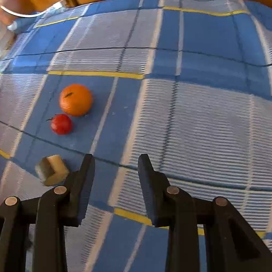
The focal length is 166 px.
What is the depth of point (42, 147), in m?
0.21
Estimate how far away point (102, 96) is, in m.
0.21
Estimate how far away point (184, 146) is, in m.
0.15
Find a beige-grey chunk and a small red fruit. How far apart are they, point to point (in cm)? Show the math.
Beige-grey chunk: pixel (51, 170), depth ≈ 15.6 cm
Small red fruit: pixel (62, 124), depth ≈ 18.9 cm
Gap in the image plane ≈ 4.6 cm
Depth gap = 18.9 - 15.6 = 3.3 cm
Straight-line distance = √(gap in the image plane² + depth gap²) = √(4.6² + 3.3²) = 5.7 cm
